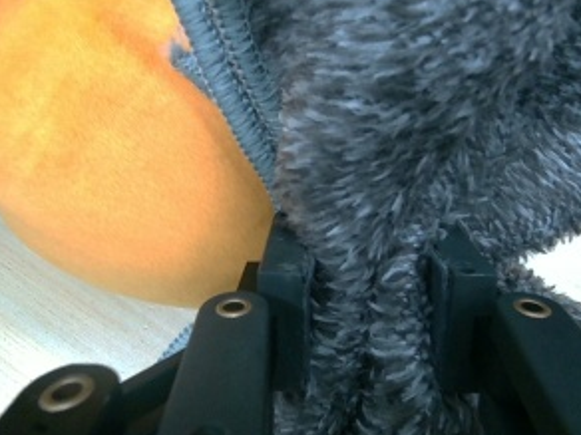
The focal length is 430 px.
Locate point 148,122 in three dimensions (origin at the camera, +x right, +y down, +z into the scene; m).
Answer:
(-0.027, -0.019, 0.085)

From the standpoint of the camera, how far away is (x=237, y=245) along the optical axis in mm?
94

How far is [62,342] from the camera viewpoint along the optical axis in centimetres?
19.4

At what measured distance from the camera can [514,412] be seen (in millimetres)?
62

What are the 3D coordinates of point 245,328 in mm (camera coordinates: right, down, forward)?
(-7, 17, 66)

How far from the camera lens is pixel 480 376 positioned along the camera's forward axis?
0.07 m

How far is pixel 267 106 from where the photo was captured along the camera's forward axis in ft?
0.27

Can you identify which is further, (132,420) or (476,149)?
(476,149)

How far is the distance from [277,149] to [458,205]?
0.130 ft

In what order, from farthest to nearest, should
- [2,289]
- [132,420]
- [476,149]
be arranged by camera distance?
[2,289] > [476,149] > [132,420]

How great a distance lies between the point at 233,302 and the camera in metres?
0.07

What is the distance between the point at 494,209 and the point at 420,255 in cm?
2.3

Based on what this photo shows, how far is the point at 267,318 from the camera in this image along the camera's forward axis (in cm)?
6.8

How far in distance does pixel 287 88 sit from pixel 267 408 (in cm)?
5.2

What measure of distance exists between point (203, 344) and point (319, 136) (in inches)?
1.50

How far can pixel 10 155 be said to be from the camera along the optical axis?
0.10 m

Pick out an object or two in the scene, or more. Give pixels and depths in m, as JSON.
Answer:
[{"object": "orange plush", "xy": [102, 140], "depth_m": 0.084}]
